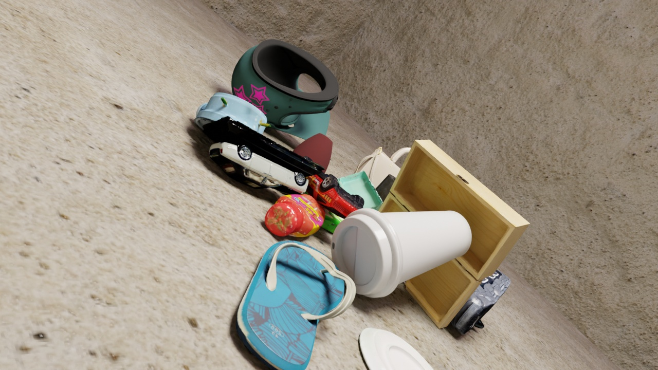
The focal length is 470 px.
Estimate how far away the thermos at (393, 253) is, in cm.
74.4
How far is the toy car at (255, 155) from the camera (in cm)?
75.2
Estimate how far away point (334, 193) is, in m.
0.810
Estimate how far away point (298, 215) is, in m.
0.700
